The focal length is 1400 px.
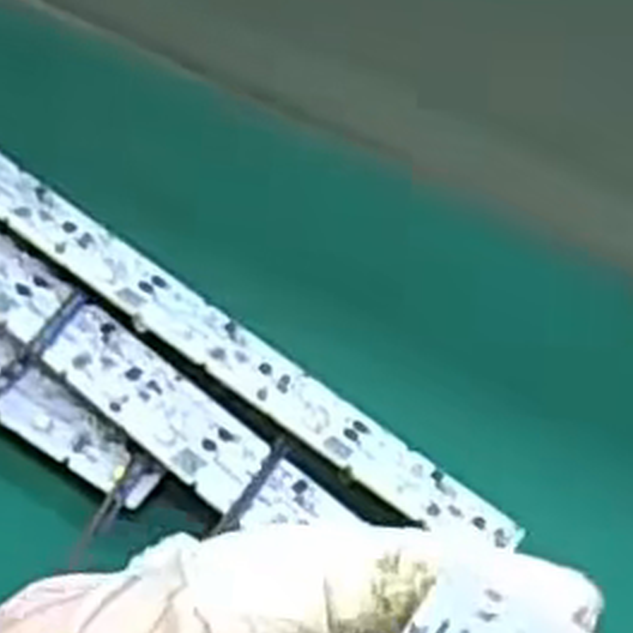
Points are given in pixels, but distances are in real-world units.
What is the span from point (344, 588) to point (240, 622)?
15 mm

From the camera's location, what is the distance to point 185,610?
0.639 ft

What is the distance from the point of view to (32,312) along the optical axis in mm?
351

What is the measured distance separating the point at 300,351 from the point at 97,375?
2.20 inches

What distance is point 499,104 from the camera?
57.2cm

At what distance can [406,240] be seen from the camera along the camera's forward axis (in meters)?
0.378

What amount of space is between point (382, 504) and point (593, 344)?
8.3 cm

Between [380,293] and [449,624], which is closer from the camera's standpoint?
[449,624]

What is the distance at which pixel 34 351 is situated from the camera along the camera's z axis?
1.120 ft

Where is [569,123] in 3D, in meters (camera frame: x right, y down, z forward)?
(0.101, -0.077, 0.571)

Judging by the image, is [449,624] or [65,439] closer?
[449,624]

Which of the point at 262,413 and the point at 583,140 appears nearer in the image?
the point at 262,413

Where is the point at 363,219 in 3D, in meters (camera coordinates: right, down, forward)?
(0.012, -0.026, 0.379)

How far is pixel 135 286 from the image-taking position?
35.8 centimetres

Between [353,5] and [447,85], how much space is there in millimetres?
49

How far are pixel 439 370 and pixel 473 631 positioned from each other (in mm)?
181

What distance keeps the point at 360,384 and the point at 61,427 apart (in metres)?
0.079

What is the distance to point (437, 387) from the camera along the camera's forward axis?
1.219 feet

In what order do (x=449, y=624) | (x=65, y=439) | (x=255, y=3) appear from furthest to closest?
1. (x=255, y=3)
2. (x=65, y=439)
3. (x=449, y=624)

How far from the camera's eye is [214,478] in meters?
0.327

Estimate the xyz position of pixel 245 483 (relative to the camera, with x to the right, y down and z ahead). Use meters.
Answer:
(-0.017, 0.039, 0.328)

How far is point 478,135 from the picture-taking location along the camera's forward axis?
0.572 m

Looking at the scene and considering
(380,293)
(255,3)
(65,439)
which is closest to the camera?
(65,439)
